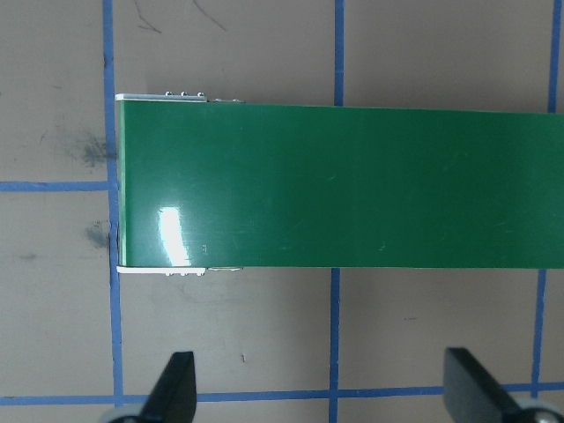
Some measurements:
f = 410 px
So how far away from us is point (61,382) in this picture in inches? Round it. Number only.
18
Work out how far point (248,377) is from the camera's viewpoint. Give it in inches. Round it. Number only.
18
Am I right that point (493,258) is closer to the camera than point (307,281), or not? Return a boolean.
true
